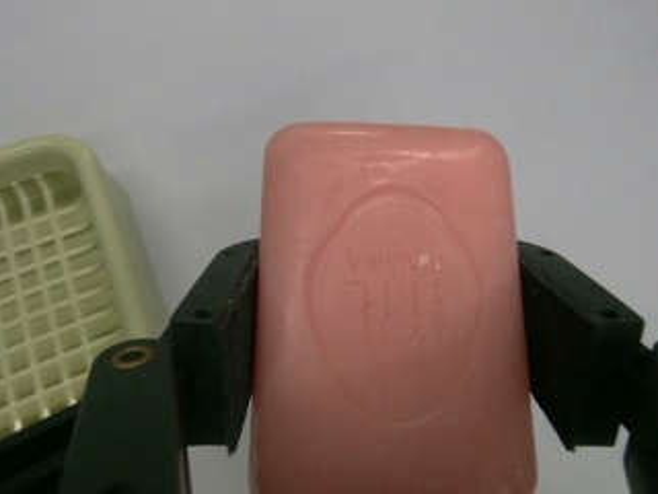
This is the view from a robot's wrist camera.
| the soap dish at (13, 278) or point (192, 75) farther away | point (192, 75) |
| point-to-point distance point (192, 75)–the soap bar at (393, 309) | 20.4 centimeters |
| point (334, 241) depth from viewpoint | 8.1 centimeters |
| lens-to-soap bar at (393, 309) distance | 7.9 centimeters |
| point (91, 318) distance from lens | 16.3 centimeters |
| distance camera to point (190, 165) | 21.2 centimeters |
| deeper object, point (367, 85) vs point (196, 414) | point (367, 85) |
